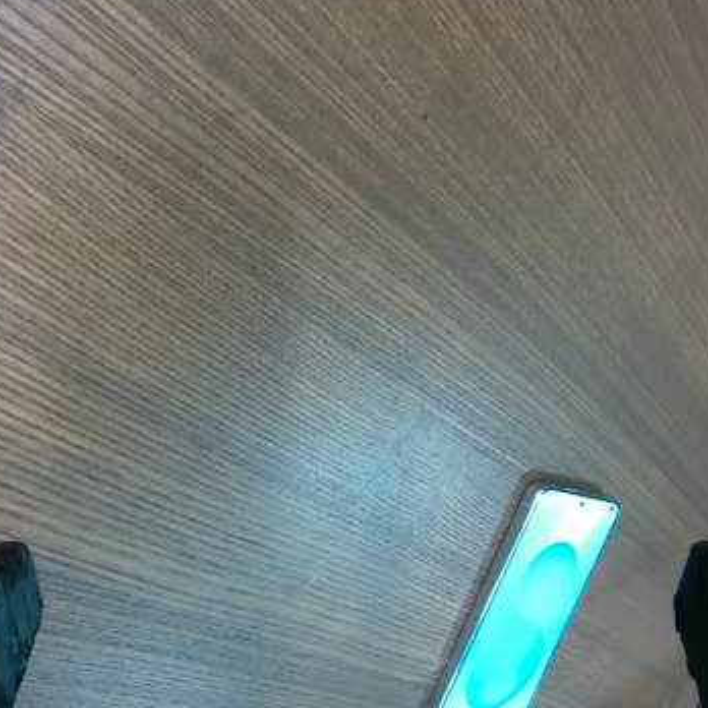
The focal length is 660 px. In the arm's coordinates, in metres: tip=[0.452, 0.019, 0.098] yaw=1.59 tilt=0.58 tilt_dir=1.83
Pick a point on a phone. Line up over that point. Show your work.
Phone: at (562, 523)
Going straight down, the gripper lands at: (143, 355)
Offset right in the picture ≈ 0.181 m
Offset up in the picture ≈ -0.115 m
Picture right, in the arm's axes = (cos(yaw), sin(yaw)) = (cos(1.59), sin(1.59)) = (-0.019, 1.000)
Picture up, in the arm's axes = (-sin(yaw), cos(yaw)) = (-1.000, -0.019)
Move = offset right × picture right + offset up × picture up = 0.181 × (-0.019, 1.000) + (-0.115) × (-1.000, -0.019) = (0.112, 0.183) m
New position = tip + move = (0.452, 0.019) + (0.112, 0.183) = (0.564, 0.202) m
Length of the move = √(0.112² + 0.183²) = 0.215 m
Already lined up (within 0.02 m)? 0.215 ≥ 0.02, so no
